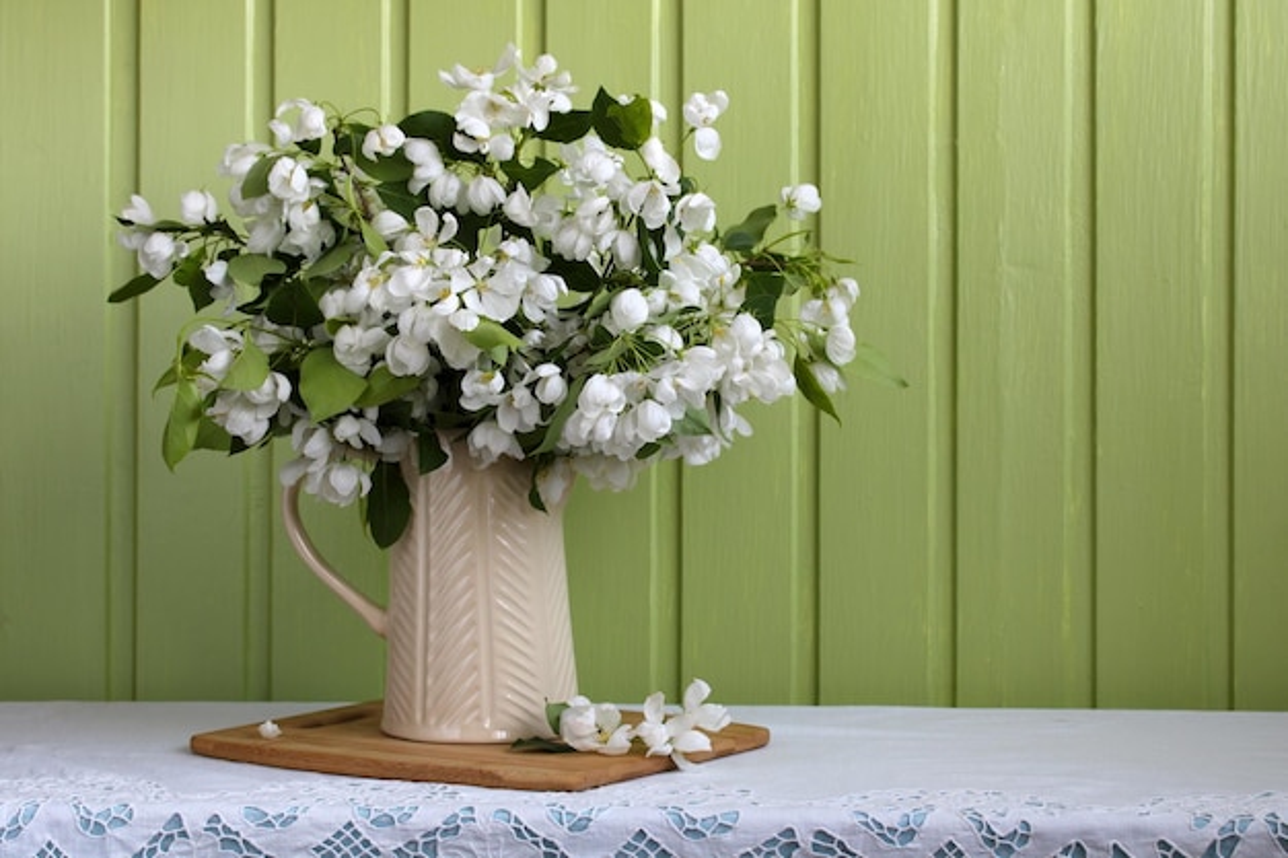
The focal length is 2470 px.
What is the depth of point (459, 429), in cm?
157.1
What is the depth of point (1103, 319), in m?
1.826
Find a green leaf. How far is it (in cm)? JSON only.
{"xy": [182, 422], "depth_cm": 150.0}
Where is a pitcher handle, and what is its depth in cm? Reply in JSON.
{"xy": [324, 566], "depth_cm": 163.2}
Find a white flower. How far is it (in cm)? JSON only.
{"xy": [682, 725], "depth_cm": 152.8}
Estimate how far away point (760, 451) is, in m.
1.851
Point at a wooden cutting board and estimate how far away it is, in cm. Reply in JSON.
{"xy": [433, 760], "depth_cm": 149.3}
